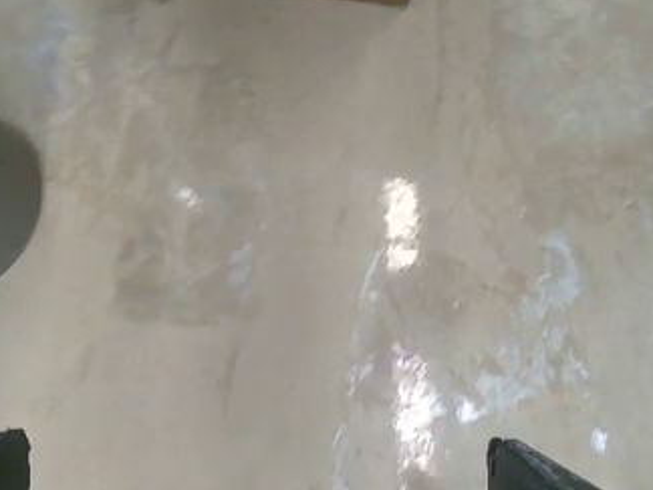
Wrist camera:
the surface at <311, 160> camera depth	390 millimeters
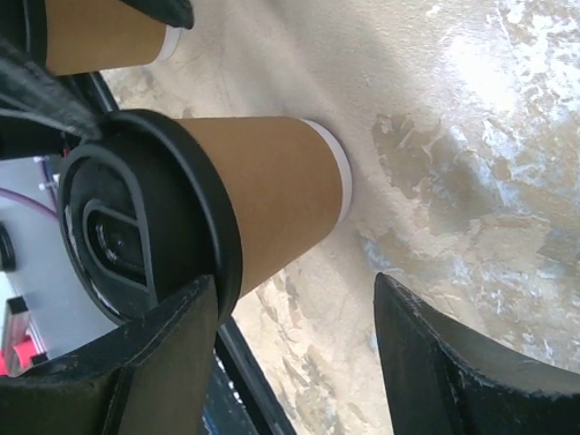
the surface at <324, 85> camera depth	216 millimeters
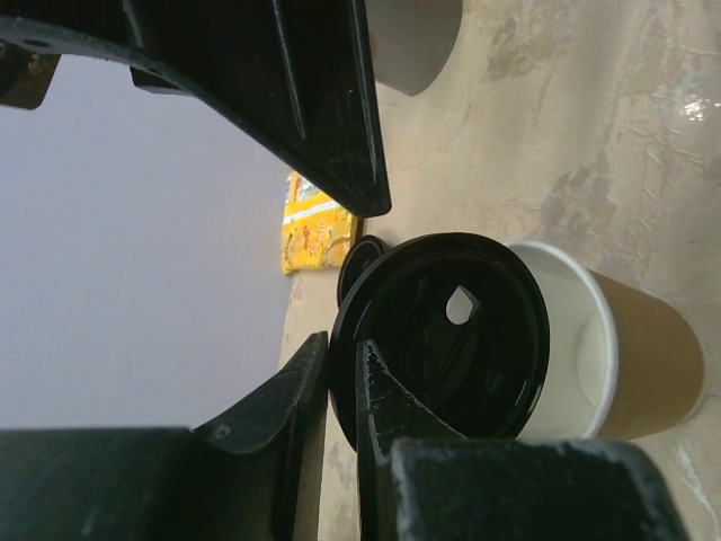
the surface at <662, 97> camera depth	223 millimeters
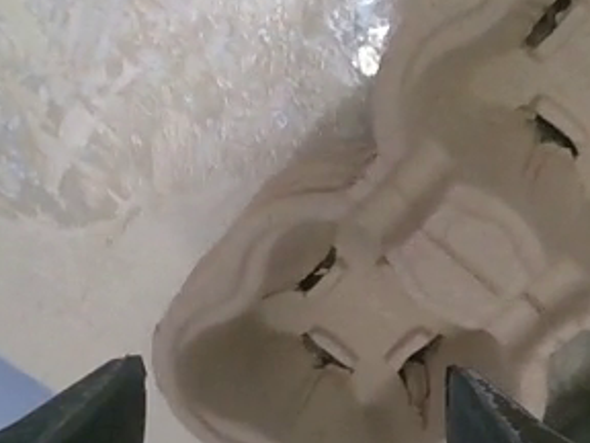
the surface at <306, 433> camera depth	255 millimeters
